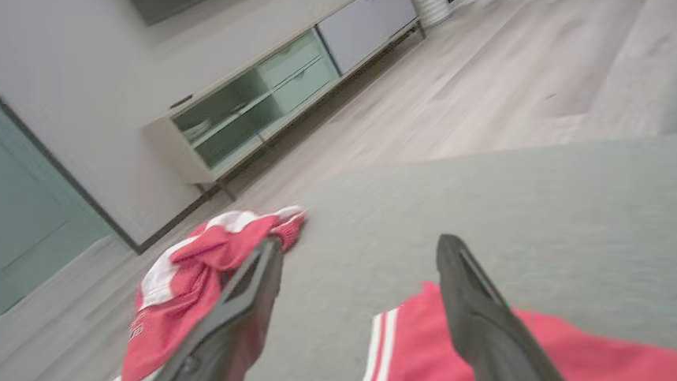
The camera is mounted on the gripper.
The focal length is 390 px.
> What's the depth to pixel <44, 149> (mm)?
1779
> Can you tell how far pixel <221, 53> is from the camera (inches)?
89.4
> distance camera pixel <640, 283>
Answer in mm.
181
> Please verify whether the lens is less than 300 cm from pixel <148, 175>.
Yes.
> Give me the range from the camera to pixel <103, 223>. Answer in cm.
193.4
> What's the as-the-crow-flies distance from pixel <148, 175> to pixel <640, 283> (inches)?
85.9
